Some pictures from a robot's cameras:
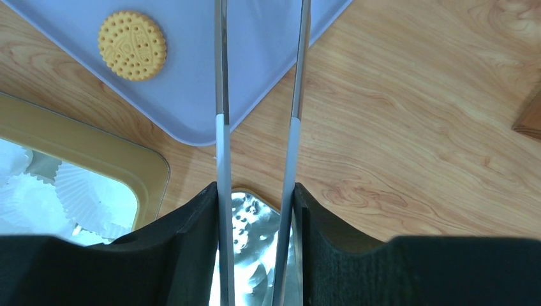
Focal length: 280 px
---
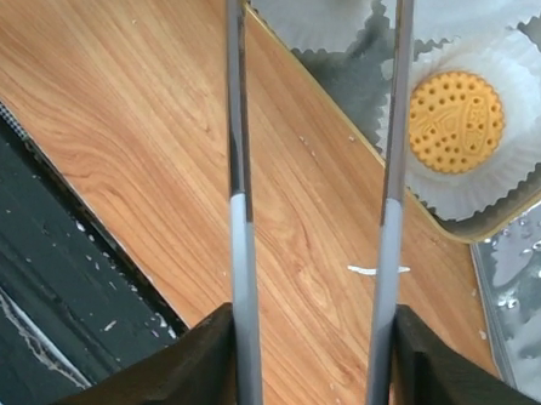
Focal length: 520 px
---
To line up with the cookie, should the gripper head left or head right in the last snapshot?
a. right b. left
a
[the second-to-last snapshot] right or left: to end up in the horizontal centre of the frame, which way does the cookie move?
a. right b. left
a
